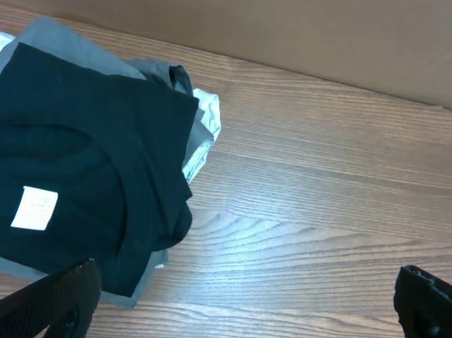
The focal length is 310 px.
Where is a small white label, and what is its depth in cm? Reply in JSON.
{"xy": [39, 200], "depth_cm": 26.6}
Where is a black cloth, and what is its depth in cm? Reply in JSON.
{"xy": [75, 132], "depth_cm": 29.1}
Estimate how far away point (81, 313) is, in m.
0.086
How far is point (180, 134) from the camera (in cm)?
32.2
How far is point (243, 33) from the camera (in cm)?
45.0
